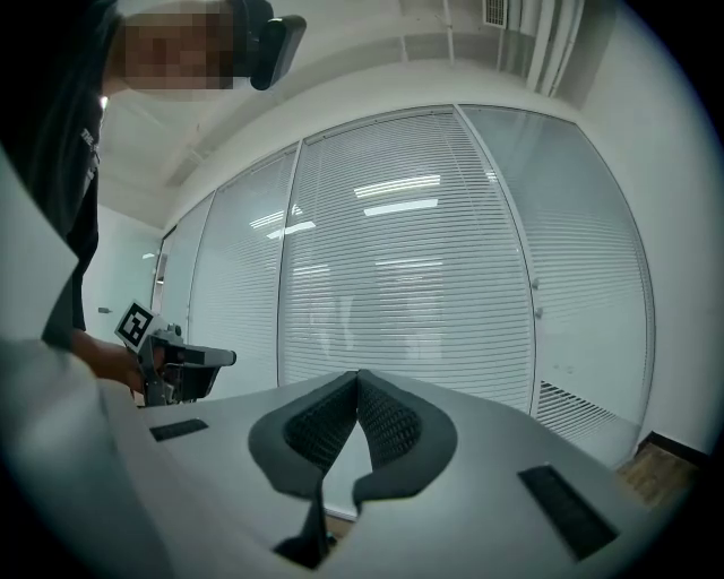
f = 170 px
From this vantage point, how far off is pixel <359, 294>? Around 69 cm.
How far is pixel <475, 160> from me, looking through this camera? Around 62 cm.
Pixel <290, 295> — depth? Around 79 cm.
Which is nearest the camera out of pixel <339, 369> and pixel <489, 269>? Pixel <489, 269>.
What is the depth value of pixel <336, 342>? Around 68 cm.
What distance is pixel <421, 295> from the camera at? Around 61 cm.
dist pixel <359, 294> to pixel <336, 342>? Around 22 cm.
